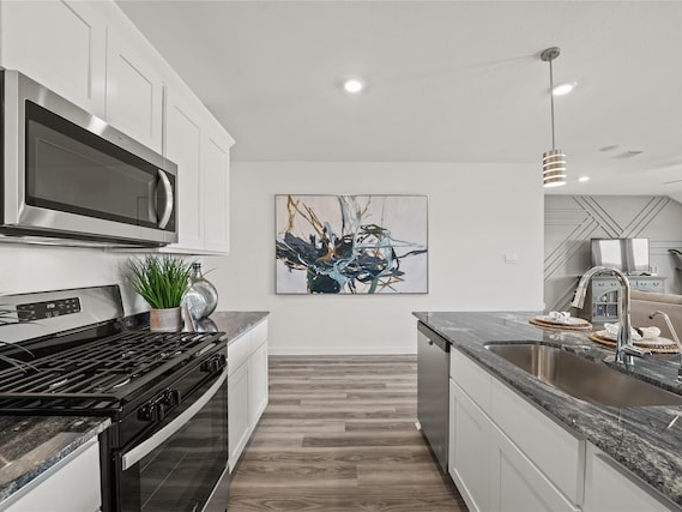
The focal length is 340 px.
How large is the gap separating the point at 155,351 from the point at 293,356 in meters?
3.22

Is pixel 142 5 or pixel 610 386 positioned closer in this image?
pixel 610 386

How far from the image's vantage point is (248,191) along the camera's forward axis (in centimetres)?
454

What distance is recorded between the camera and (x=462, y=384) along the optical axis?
1.68 m

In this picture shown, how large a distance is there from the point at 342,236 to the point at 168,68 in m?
2.97

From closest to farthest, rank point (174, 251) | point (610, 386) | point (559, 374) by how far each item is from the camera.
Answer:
point (610, 386) < point (559, 374) < point (174, 251)

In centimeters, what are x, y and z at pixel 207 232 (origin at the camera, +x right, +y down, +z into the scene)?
(-93, -17, 237)

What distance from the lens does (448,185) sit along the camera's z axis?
4.61 m

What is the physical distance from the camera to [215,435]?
4.86 ft

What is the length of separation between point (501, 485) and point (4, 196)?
1834mm

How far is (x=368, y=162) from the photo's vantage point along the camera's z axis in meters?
4.56

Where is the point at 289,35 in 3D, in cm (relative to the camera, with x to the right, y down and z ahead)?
(-31, -131, 202)

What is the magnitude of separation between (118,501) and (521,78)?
3.15m

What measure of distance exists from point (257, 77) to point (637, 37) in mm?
2437

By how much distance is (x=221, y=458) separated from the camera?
5.07 feet

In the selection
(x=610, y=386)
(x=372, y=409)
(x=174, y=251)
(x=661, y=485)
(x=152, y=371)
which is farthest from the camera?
(x=372, y=409)

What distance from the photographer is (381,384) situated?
342 centimetres

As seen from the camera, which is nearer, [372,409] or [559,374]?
[559,374]

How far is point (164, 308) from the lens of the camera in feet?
6.13

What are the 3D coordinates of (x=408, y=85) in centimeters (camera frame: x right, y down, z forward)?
(52, -131, 260)

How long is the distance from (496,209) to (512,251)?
24.3 inches

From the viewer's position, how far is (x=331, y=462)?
2.12 metres

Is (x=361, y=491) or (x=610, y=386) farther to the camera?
(x=361, y=491)
